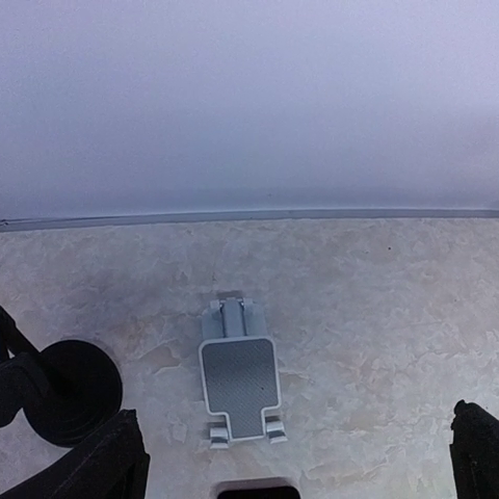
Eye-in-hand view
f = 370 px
Q1. left or right of the jaws: the small grey stand located at (237, 352)
A1. left

Q2. Give me the range from the camera to the small grey stand located at (237, 352). Use inches.
A2. ~11.6 inches

